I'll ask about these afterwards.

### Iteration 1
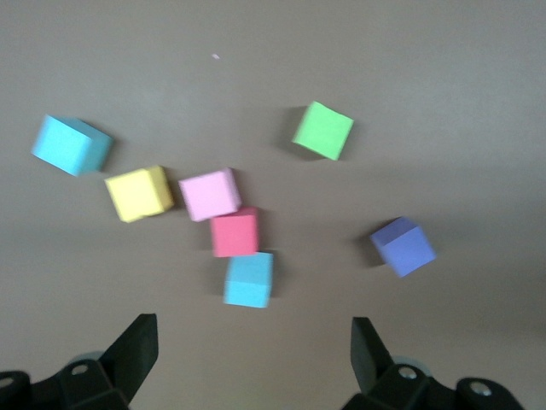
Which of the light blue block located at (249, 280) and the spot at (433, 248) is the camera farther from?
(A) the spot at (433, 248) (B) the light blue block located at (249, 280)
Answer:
A
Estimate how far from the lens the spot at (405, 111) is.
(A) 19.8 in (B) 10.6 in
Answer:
A
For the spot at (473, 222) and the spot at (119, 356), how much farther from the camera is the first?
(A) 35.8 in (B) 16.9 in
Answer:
B
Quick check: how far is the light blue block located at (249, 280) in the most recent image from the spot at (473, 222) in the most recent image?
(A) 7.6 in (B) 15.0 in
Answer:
B

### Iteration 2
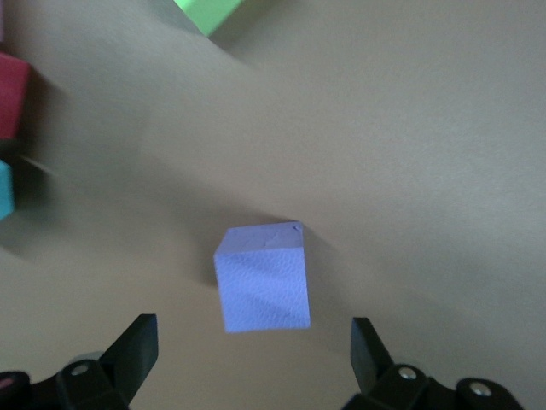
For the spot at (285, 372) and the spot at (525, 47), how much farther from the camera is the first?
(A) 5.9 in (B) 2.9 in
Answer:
B

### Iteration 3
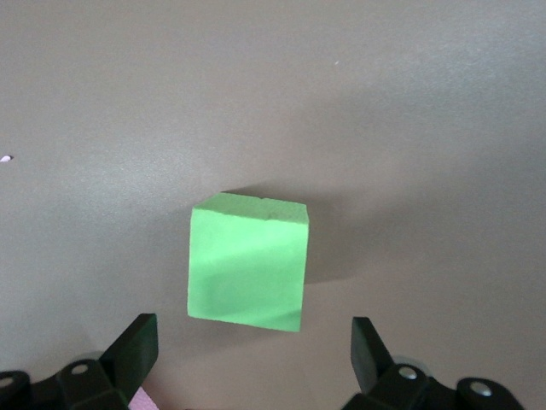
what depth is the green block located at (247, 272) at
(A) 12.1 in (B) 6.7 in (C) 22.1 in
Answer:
B
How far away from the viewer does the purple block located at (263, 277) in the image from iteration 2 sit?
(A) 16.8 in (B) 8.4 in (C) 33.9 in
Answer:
B
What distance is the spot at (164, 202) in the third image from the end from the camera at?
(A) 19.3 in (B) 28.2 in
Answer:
A

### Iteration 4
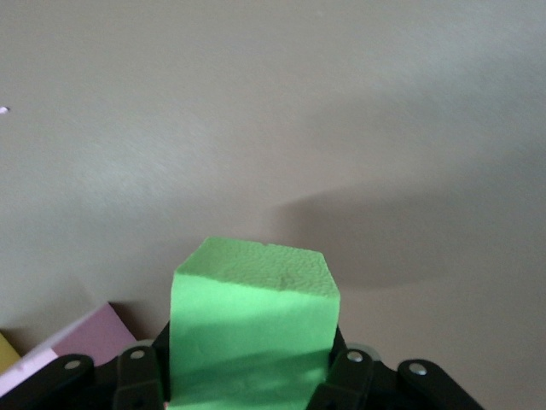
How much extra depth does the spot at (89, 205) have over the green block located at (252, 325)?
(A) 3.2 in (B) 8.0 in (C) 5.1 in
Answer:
C

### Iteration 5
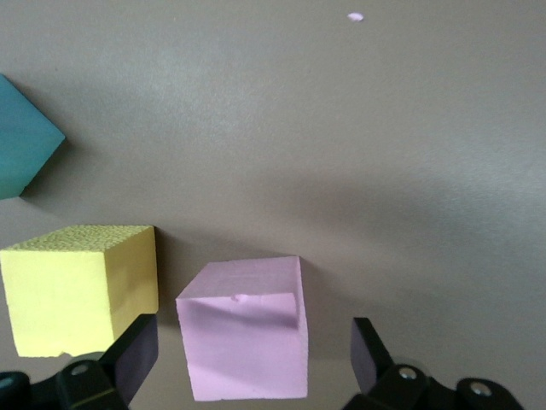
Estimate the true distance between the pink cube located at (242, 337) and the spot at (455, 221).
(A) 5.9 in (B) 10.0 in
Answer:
A
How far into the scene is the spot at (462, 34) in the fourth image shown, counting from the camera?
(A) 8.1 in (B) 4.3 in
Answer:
A
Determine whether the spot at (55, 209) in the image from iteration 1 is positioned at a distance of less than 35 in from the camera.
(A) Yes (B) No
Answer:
A

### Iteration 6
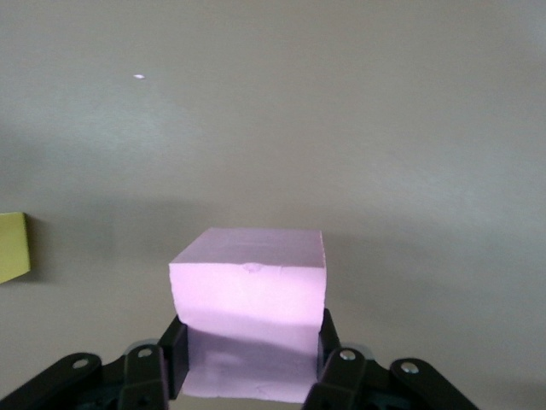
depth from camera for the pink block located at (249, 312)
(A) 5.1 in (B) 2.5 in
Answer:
A
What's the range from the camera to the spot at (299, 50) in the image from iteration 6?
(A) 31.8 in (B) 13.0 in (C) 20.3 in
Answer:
B
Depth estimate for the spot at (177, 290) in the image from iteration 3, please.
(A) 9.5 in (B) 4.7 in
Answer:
A
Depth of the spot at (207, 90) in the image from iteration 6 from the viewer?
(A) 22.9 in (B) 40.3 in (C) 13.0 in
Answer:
C
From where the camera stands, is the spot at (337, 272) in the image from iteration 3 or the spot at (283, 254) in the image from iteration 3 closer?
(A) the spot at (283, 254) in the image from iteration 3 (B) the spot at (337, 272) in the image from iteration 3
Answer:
A
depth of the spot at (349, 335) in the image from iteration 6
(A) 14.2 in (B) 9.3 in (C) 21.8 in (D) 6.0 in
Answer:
A
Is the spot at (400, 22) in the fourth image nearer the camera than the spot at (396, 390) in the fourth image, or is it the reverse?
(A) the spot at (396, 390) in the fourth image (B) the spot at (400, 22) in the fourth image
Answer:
A
